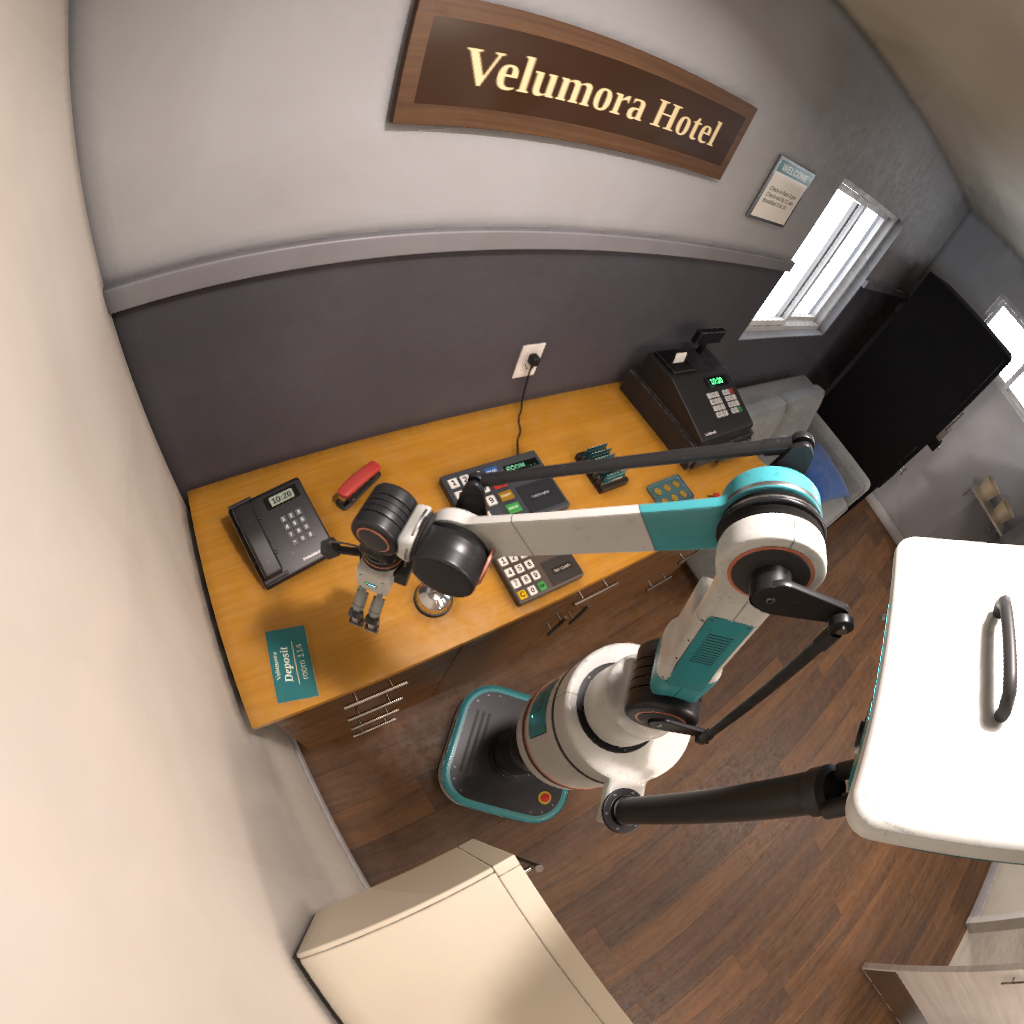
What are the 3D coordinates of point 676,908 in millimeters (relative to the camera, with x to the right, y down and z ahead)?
(696, 1678, 1520)

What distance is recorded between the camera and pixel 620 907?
4.898ft

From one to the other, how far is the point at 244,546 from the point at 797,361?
2996 mm

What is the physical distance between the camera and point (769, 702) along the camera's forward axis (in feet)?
7.17

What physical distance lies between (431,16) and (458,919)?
3.995ft

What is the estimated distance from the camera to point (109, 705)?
29.7 cm

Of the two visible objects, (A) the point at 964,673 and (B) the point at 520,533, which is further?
(B) the point at 520,533

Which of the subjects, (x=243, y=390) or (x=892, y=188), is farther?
(x=892, y=188)

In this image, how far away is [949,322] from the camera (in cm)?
185.2

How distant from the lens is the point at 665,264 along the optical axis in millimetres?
1269

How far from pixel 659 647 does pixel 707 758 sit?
172.6cm

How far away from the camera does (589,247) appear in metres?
1.06

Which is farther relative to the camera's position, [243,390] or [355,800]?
[355,800]

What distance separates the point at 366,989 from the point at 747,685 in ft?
7.65

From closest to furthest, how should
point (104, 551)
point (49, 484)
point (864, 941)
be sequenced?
point (49, 484), point (104, 551), point (864, 941)

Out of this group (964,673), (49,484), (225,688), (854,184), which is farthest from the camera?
(854,184)

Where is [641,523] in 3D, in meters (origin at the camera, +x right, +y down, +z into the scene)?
(0.134, 0.012, 0.495)

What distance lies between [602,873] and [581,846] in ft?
0.51

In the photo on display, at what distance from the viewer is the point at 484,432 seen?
1.41 m

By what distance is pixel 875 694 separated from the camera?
0.803 feet

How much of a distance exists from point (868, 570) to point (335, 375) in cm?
371.4

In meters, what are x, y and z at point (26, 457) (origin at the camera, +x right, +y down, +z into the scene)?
(-0.397, -0.045, 0.259)

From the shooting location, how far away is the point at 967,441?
2547 millimetres
